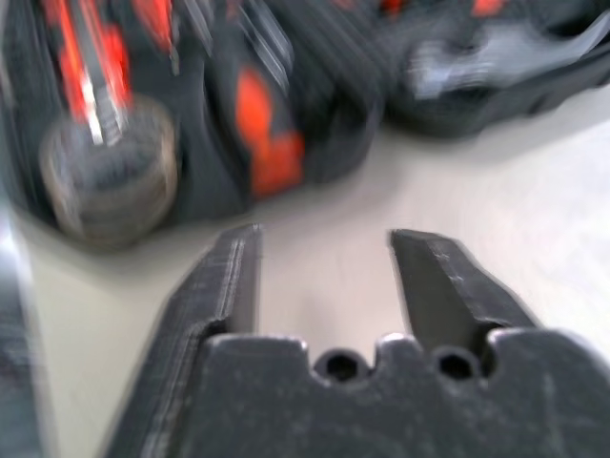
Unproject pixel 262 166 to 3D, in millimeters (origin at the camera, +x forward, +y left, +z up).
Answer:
(157, 15, 24)

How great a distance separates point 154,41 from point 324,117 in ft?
0.289

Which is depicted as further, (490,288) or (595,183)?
(595,183)

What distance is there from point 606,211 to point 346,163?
0.121 m

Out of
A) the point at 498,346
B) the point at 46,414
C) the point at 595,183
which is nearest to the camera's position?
the point at 498,346

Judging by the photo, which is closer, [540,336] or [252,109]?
[540,336]

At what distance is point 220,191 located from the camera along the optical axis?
158 mm

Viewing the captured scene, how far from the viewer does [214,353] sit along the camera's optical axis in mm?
59

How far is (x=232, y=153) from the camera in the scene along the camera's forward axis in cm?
15.7

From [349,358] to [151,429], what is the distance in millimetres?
31

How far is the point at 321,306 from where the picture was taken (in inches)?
6.09

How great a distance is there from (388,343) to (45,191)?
15.0 cm

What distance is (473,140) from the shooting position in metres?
0.196

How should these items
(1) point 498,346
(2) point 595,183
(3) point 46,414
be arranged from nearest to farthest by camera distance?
(1) point 498,346 → (3) point 46,414 → (2) point 595,183

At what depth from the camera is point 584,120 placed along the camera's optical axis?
0.659 ft

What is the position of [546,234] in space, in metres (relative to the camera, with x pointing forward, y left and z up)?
(0.168, -0.112, -0.005)

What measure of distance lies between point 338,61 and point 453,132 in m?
0.067

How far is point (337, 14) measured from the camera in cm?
17.4

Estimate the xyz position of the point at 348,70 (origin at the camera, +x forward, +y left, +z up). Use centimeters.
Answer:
(16.0, -2.1, 6.5)

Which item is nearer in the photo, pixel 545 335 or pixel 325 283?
pixel 545 335

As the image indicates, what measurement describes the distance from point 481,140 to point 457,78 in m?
0.045

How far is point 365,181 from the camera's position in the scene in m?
0.186

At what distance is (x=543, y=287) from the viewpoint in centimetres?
15.5
